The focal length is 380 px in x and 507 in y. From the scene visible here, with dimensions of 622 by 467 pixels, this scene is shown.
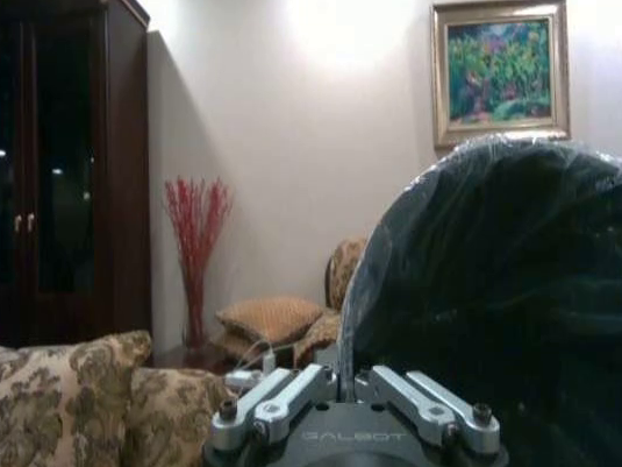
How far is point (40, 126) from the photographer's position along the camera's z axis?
2.102m

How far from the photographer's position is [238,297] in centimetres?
238.2

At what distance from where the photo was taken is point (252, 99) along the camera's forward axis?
2.430 meters

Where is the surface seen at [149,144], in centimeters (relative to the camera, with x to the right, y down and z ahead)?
(-104.7, -43.1, 247.9)

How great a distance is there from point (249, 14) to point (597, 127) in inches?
87.29

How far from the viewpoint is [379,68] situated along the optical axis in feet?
7.730

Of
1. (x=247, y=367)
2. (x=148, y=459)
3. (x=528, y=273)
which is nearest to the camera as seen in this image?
(x=528, y=273)

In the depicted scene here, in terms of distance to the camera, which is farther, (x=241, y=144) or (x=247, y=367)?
(x=241, y=144)

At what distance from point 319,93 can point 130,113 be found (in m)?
1.136

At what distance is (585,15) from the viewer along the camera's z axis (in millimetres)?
2237

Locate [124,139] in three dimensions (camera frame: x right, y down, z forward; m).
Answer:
(-1.068, -0.407, 2.199)

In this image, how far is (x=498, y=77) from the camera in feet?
7.446

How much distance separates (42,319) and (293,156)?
1.543m

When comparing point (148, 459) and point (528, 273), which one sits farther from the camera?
point (148, 459)

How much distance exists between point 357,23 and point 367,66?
219mm

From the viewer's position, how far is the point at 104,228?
6.742 feet

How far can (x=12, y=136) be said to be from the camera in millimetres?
2109

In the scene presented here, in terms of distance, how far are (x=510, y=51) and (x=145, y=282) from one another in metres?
2.491

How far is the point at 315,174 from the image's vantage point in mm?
2373

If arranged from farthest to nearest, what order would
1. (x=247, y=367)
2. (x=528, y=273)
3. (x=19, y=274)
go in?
(x=19, y=274) → (x=247, y=367) → (x=528, y=273)

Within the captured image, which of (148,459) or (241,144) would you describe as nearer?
(148,459)

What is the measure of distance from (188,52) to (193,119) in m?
0.331

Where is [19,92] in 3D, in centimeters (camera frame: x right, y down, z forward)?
(-160.1, -57.9, 211.1)
